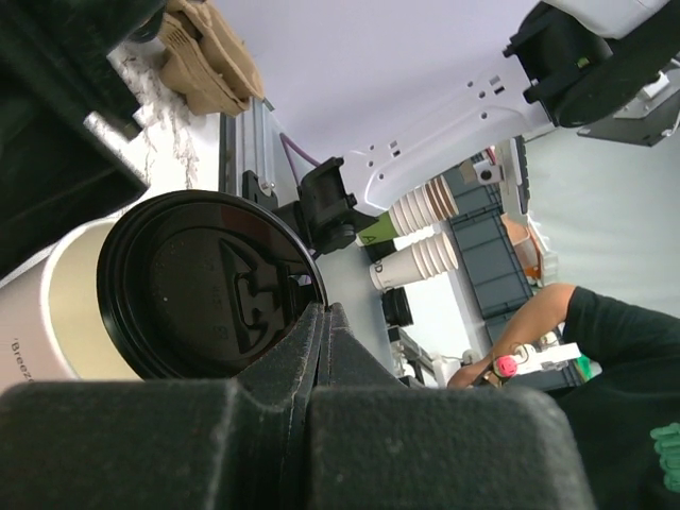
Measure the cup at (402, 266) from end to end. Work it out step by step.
Real size ≈ 18.7 cm
Endpoints: (372, 278), (453, 248)
Apparent size = √((453 - 372)² + (278 - 248)²) = 86 px
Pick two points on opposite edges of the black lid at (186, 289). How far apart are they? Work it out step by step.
Real size ≈ 8.2 cm
Endpoints: (115, 345), (277, 219)
Apparent size = √((277 - 115)² + (345 - 219)²) = 205 px
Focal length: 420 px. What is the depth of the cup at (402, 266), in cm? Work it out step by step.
Depth = focal length × real size / apparent size = 420 × 18.7 / 86 = 91.3 cm
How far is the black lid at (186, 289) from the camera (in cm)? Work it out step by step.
Depth = focal length × real size / apparent size = 420 × 8.2 / 205 = 16.8 cm
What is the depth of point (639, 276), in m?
2.228
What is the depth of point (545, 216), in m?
2.485
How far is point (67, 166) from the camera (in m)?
0.156
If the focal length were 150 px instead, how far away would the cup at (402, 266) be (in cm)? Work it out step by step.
Depth = focal length × real size / apparent size = 150 × 18.7 / 86 = 32.6 cm
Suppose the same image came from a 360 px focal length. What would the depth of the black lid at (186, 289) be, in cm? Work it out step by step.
Depth = focal length × real size / apparent size = 360 × 8.2 / 205 = 14.4 cm
